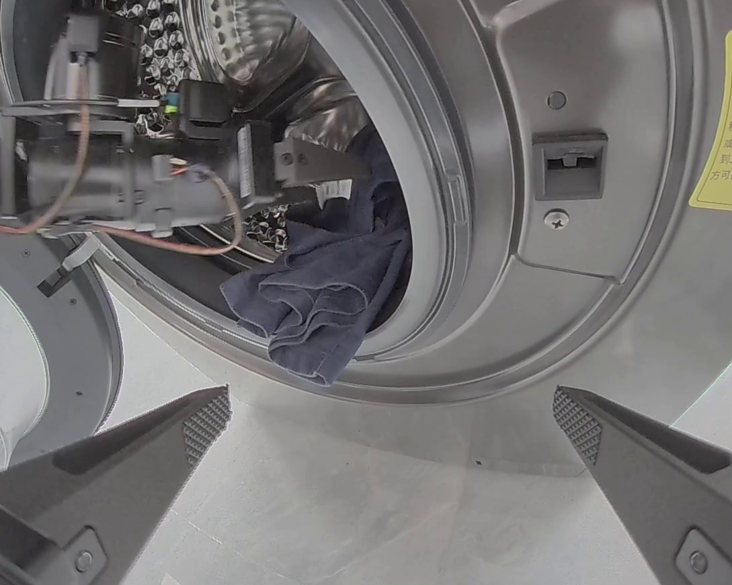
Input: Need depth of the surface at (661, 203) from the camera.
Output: 0.081 meters
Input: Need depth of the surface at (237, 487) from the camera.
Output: 0.548 meters
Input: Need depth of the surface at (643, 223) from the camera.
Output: 0.089 meters
